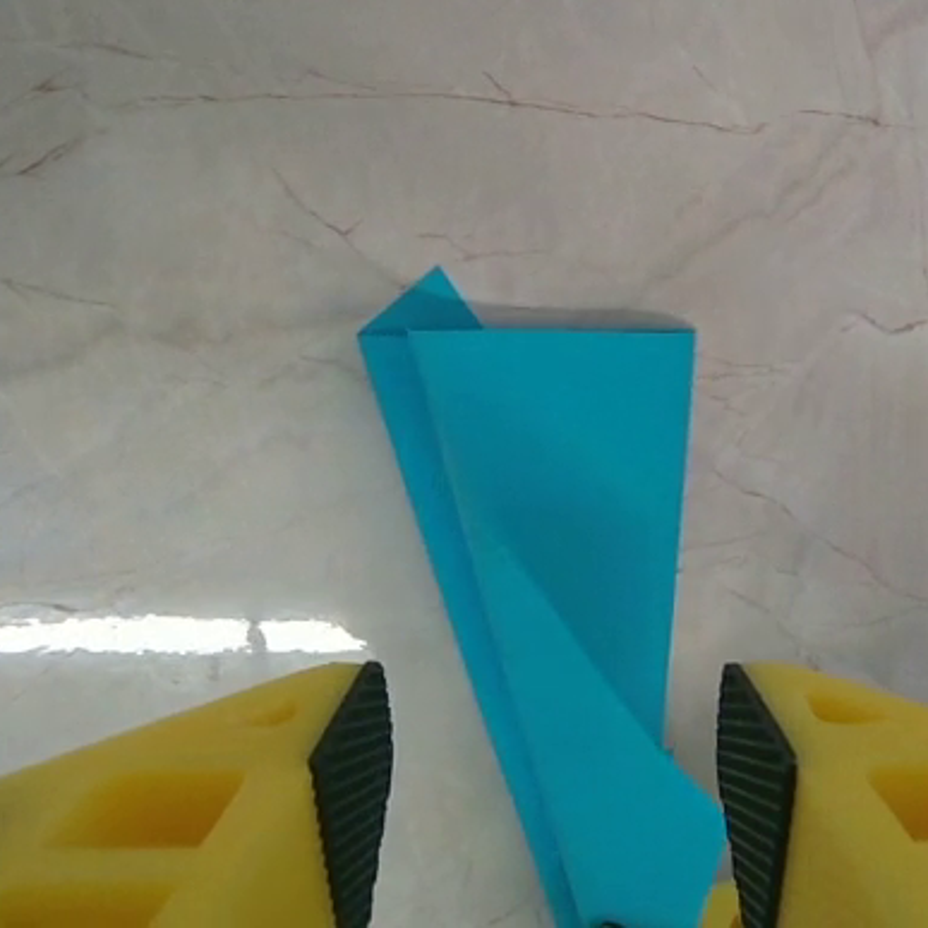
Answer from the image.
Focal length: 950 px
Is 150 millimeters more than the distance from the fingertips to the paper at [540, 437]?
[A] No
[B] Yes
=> B
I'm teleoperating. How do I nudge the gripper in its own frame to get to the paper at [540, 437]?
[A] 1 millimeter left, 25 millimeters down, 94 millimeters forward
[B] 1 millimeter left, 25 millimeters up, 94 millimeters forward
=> A
